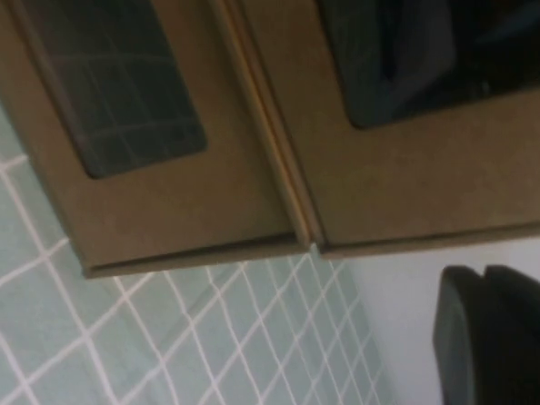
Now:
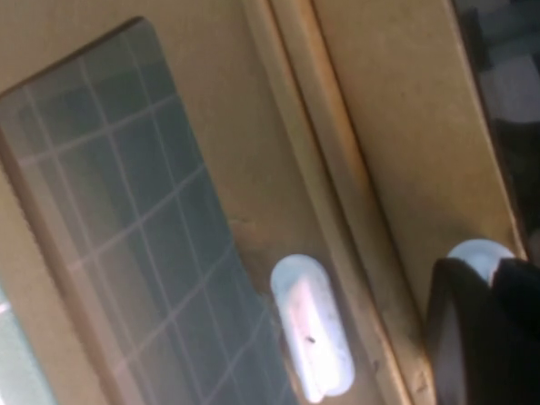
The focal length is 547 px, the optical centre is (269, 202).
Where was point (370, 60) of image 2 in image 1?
out of view
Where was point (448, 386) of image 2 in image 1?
on the gripper
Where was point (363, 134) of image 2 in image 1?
out of view
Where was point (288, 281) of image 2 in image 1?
out of view
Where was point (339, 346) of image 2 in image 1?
out of view
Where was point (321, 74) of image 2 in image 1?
out of view
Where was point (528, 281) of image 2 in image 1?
on the gripper
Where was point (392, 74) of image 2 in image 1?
out of view
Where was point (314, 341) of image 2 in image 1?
out of view
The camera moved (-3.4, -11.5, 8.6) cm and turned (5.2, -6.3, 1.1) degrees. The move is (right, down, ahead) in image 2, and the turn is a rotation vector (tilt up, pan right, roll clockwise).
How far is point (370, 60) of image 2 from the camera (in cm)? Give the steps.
Match in image 1: out of view, so can't triangulate
Depth by eye: about 11.4 cm
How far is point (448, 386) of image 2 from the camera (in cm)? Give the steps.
Match in image 1: it moves with the camera, so can't triangulate
Depth by eye: about 10.3 cm
